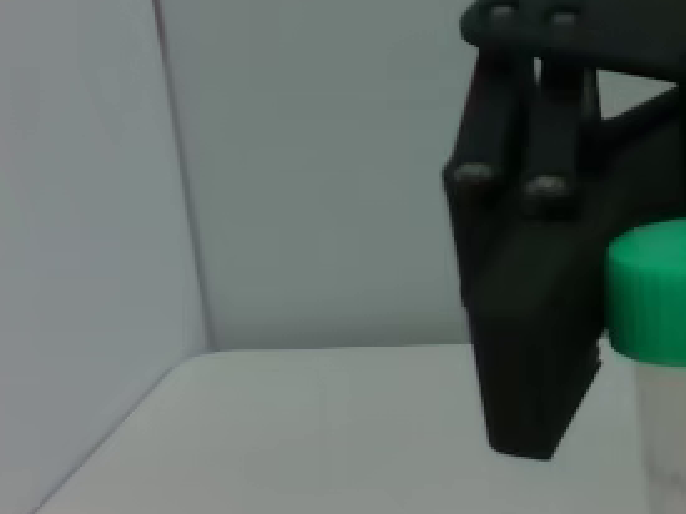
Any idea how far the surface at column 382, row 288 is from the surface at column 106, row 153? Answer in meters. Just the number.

0.177

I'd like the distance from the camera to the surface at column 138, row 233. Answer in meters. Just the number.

0.800

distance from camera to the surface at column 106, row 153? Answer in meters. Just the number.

0.765

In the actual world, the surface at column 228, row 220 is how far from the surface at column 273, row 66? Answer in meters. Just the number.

0.095

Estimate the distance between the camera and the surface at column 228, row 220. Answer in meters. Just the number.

0.855

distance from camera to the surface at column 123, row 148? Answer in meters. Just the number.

0.784

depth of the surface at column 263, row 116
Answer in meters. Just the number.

0.829

